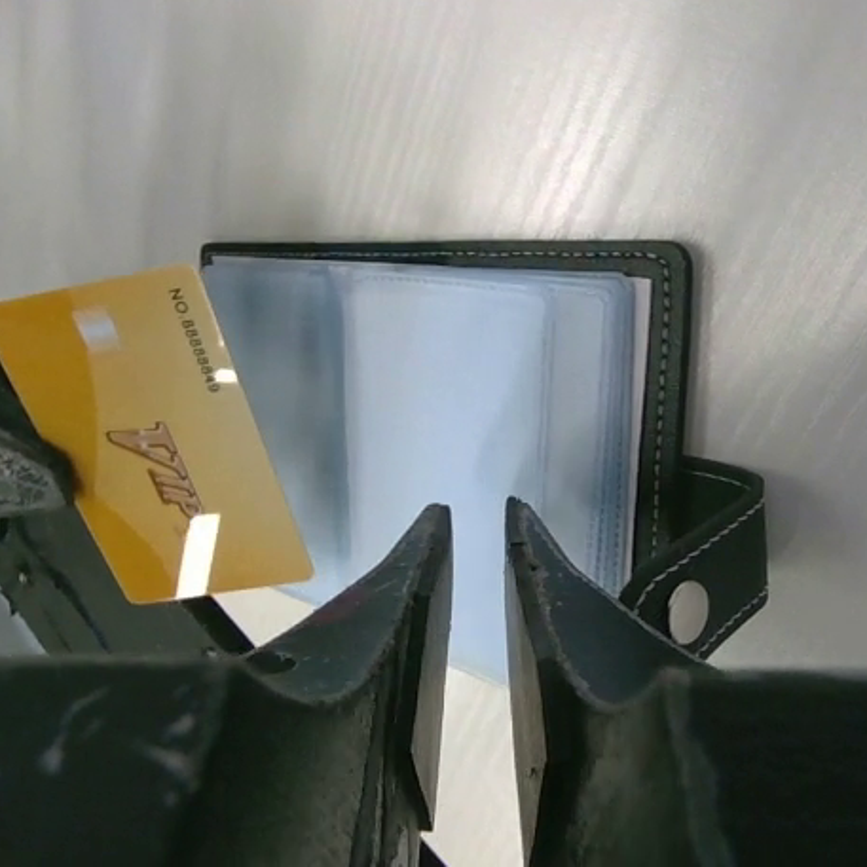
Seen from the camera, the orange-yellow credit card at (120, 368) lies at a depth of 0.173 meters.
In the real world, the longest dimension of the orange-yellow credit card at (120, 368) is about 0.082 meters.
